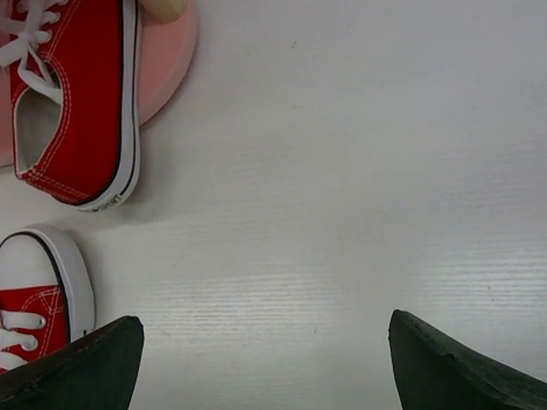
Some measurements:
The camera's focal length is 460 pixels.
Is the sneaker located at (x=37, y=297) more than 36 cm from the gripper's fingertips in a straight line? No
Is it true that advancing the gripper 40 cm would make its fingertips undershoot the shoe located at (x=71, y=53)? No
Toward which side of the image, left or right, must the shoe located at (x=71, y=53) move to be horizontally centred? right
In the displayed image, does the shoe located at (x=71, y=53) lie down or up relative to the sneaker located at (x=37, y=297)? up
